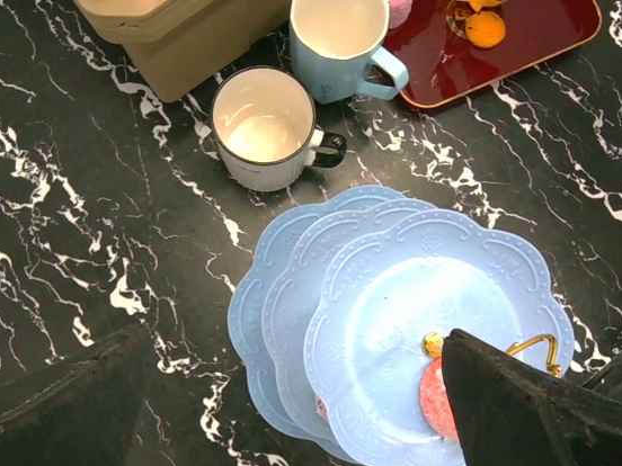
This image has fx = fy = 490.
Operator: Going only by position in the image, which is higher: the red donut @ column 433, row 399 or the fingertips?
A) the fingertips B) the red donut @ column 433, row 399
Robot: A
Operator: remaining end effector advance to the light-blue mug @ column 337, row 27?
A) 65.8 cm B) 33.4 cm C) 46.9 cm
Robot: B
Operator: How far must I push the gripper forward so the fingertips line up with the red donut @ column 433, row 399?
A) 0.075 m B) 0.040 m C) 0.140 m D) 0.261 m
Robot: B
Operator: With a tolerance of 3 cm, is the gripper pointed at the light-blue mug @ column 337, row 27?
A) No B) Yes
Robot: A
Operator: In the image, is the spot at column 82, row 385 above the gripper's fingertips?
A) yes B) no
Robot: B
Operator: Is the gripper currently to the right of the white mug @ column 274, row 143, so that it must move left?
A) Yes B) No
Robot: A
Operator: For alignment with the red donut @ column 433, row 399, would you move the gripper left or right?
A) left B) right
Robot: B
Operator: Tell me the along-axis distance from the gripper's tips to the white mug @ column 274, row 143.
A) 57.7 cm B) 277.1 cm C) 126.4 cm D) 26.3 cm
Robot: D
